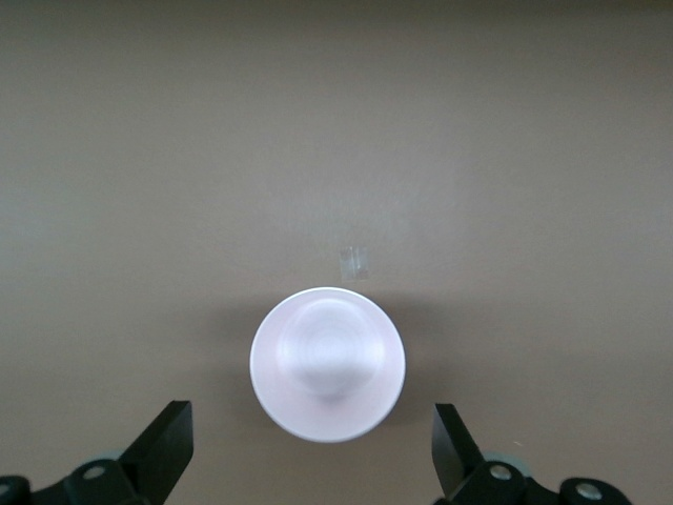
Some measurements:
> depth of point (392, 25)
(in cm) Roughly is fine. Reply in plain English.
The camera is separated from point (392, 25) by 35 cm.
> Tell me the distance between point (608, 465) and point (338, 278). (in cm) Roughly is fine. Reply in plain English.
A string stretched from point (608, 465) to point (338, 278) would measure 29 cm.
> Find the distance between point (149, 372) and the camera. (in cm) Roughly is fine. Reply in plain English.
From the lens, point (149, 372) is about 36 cm away.
